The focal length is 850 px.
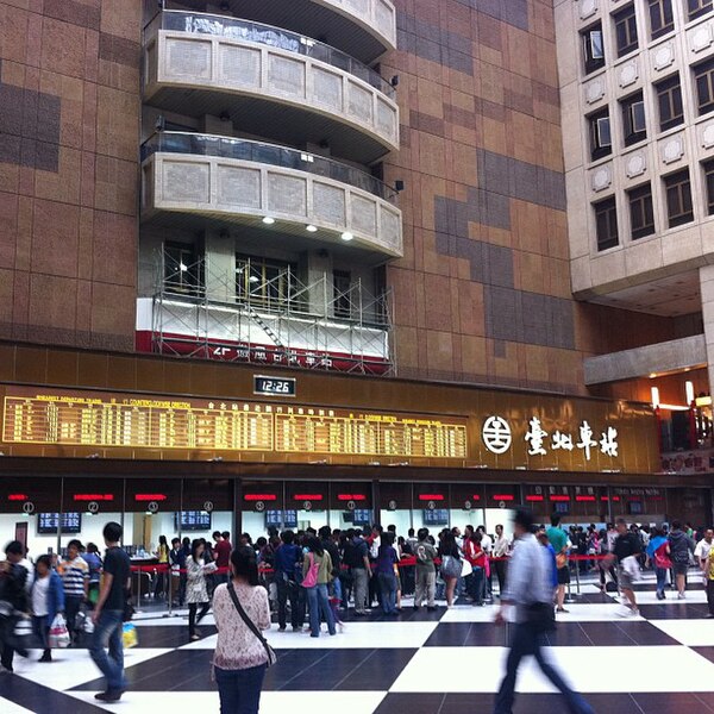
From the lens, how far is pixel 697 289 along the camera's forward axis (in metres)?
28.6

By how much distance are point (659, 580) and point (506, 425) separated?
29.1 feet

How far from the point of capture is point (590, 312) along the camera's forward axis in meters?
29.3

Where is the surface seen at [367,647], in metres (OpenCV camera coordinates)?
(0.14, 3.96, 11.61)

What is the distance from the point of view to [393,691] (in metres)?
8.72

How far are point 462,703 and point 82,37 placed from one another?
58.2ft

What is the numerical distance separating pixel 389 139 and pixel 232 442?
9705 millimetres

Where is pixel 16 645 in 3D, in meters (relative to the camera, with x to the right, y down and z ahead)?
(-4.06, 3.44, 10.18)

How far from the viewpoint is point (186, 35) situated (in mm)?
20328

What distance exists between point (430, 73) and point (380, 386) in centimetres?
1060

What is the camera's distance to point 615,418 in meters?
28.6

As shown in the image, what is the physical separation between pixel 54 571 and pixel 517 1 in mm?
25953

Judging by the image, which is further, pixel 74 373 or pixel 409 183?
pixel 409 183

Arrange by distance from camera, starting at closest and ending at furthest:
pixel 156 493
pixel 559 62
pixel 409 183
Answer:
pixel 156 493
pixel 409 183
pixel 559 62

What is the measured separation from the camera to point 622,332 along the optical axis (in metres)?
30.2

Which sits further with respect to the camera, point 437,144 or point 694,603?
point 437,144

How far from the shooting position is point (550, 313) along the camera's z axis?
27938mm

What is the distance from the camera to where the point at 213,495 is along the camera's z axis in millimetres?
19844

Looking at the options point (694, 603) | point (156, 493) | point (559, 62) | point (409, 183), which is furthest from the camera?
point (559, 62)

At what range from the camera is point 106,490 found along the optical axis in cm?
1845

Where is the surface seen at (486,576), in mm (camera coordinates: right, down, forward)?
(2622, 4459, 17344)

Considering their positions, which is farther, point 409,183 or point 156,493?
point 409,183

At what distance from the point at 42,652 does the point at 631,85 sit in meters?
25.3
